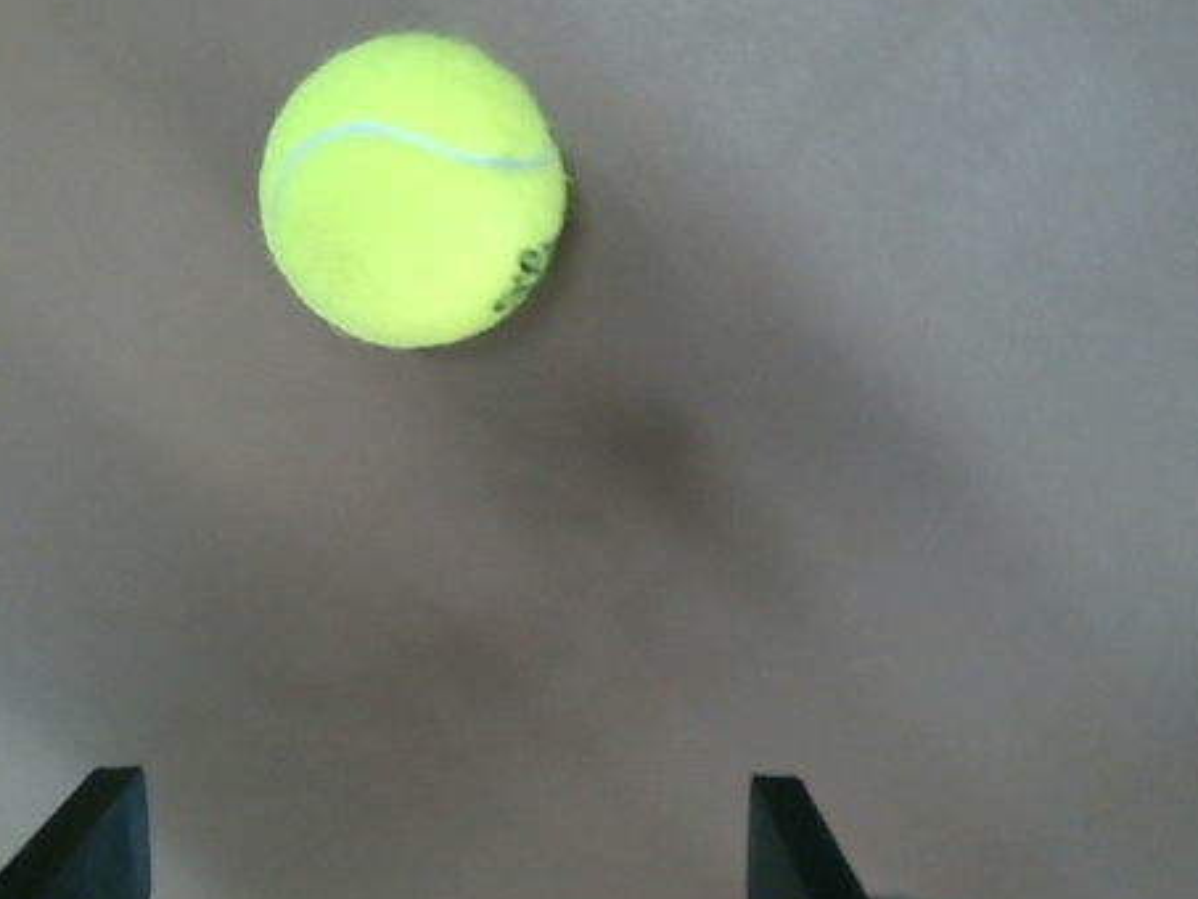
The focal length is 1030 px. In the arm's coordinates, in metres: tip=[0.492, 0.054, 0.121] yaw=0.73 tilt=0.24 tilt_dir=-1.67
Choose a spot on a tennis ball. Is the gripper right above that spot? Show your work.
Tennis ball: at (408, 170)
Spot straight below the gripper: (558, 525)
Error right in the image ≈ -0.021 m
Error up in the image ≈ 0.095 m
Image right, in the arm's axes = (cos(yaw), sin(yaw)) = (cos(0.73), sin(0.73)) = (0.745, 0.667)
Image up, in the arm's axes = (-sin(yaw), cos(yaw)) = (-0.667, 0.745)
Move = error right × image right + error up × image up = -0.021 × (0.745, 0.667) + 0.095 × (-0.667, 0.745) = (-0.079, 0.057) m
New position = tip + move = (0.492, 0.054) + (-0.079, 0.057) = (0.413, 0.111) m
Distance to move = √((-0.079)² + 0.057²) = 0.097 m
Lined up (within 0.02 m)? 0.097 ≥ 0.02, so no
